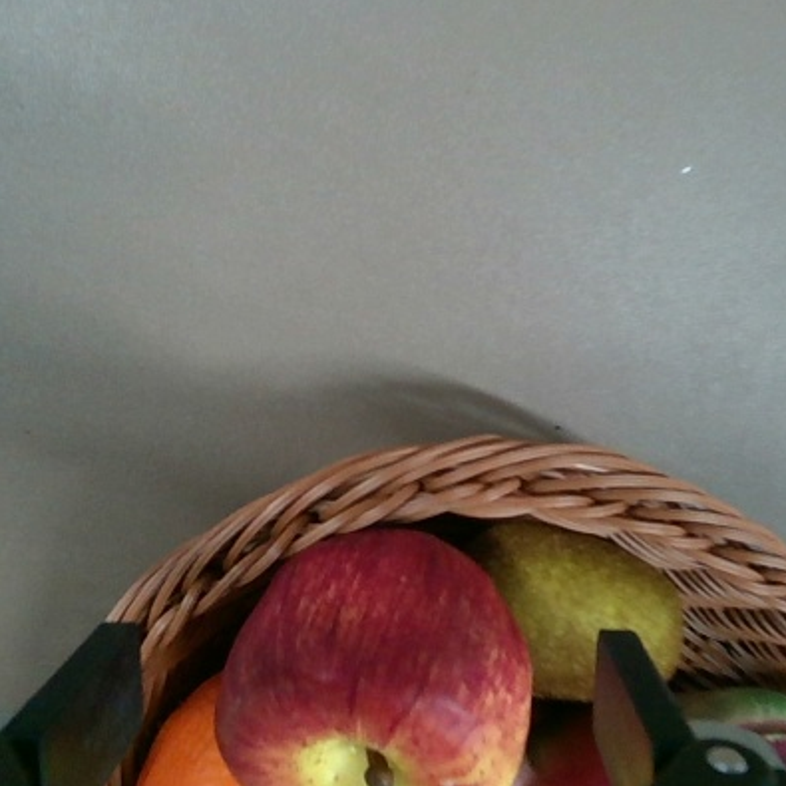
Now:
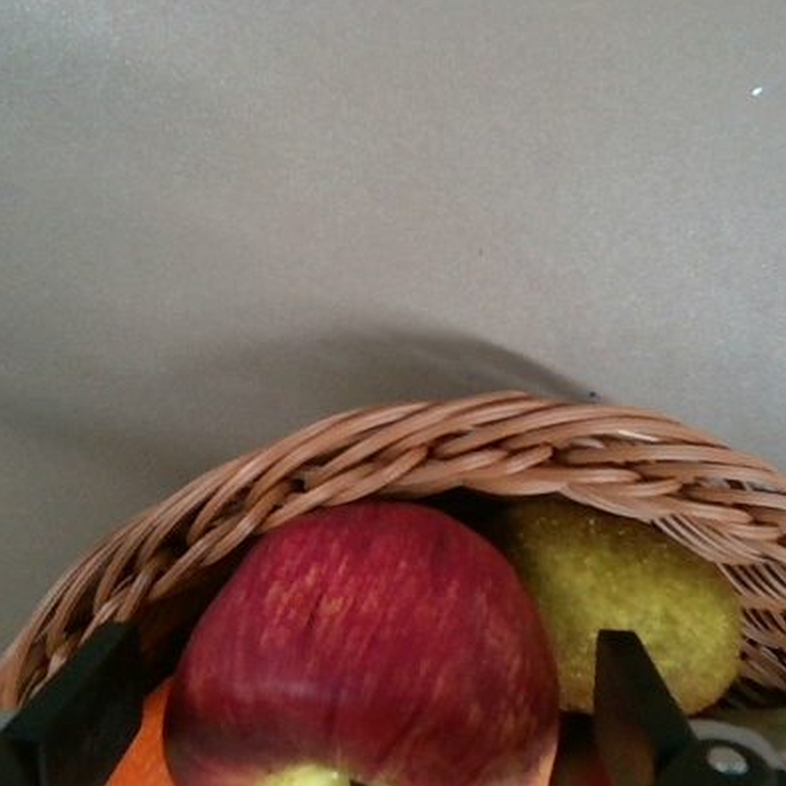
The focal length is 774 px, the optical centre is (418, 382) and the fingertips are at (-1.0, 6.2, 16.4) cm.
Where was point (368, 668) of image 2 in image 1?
[380, 660]
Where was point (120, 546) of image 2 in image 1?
[170, 571]
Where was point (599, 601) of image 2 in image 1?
[563, 604]
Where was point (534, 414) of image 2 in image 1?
[505, 453]
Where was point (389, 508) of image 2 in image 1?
[389, 534]
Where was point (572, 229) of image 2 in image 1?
[535, 289]
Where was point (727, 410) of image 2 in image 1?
[674, 437]
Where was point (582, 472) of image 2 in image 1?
[545, 499]
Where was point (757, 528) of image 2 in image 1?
[691, 540]
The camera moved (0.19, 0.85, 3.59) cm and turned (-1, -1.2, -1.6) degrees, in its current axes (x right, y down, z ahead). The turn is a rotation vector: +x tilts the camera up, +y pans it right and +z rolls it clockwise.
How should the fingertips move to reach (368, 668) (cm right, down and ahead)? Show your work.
Match in image 1: (380, 660)
Lens distortion: small
Corrected for the turn = (380, 660) rotated by (1, 1.2, 1.6) degrees = (389, 644)
Disparity in y = 644 - 668 = -24 px
Pixels from centre = 644 - 382 = 262 px
Depth = (focal length · move down - pixels from centre · move ahead) / disparity = (774 · 0.85 - 262 · 3.59) / (-24) = (657.9 - 940.58) / (-24) = -282.68 / (-24) = 11.8 cm
Right of the camera = (x - centre x) · depth / focal length = (368 - 418) · 11.8 / 774 = -0.8 cm
Down from the camera = (y - centre y) · depth / focal length = (668 - 382) · 11.8 / 774 = 4.4 cm
From the fingertips = (right, down, depth) - fingertips = (-0.8, 4.4, 11.8) - (-1.0, 6.2, 16.4) = (0.2, -1.8, -4.6) cm
Between the fingers? no
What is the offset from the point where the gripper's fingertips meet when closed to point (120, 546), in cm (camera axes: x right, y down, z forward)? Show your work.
Match in image 1: (170, 571)
Lens distortion: small
Corrected for the turn = (170, 571) rotated by (1, 1.2, 1.6) degrees = (184, 549)
Disparity in x = 184 - 120 = 64 px
Pixels from centre = 184 - 418 = -234 px
Depth = (focal length · move right - pixels from centre · move ahead) / disparity = (774 · 0.19 - (-234) · 3.59) / 64 = (147.06 - (-840.06)) / 64 = 987.12 / 64 = 15.4 cm
Right of the camera = (x - centre x) · depth / focal length = (120 - 418) · 15.4 / 774 = -5.9 cm
Down from the camera = (y - centre y) · depth / focal length = (546 - 382) · 15.4 / 774 = 3.3 cm
From the fingertips = (right, down, depth) - fingertips = (-5.9, 3.3, 15.4) - (-1.0, 6.2, 16.4) = (-4.9, -2.9, -1.0) cm
Between the fingers? no
